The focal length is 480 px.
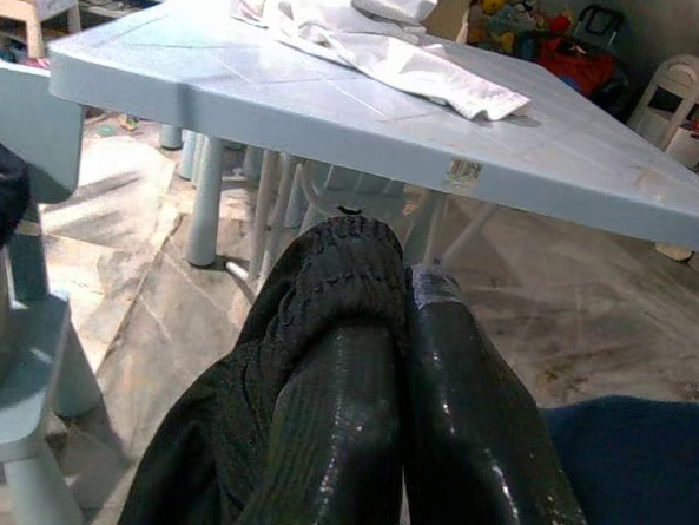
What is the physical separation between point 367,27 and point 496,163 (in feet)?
0.89

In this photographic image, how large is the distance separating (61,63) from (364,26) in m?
0.36

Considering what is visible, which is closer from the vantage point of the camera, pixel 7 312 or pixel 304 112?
pixel 304 112

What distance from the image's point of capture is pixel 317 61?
0.59 meters

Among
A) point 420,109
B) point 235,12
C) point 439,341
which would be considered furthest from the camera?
point 235,12

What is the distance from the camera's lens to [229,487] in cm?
8.2

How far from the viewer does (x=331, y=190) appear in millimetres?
1008

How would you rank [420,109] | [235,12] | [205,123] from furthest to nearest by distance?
[235,12] → [420,109] → [205,123]

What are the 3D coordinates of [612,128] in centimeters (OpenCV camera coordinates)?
(41.8, -21.4, 74.9)

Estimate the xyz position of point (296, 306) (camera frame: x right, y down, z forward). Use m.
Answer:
(-0.008, 0.006, 0.071)

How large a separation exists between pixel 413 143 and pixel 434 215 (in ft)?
1.86

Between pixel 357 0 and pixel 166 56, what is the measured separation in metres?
0.26

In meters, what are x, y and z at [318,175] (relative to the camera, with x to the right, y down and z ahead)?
(-0.064, -0.182, 0.990)

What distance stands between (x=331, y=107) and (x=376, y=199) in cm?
59.2

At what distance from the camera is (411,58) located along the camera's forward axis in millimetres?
606

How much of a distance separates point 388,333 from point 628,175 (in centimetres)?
59.4

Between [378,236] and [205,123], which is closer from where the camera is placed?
[378,236]

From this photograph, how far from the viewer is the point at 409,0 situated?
624mm

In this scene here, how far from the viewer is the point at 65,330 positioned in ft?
2.50

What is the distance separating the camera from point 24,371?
668mm

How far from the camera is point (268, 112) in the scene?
43.4 cm

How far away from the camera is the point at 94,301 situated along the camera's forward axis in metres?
1.17

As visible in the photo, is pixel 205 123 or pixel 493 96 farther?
pixel 493 96
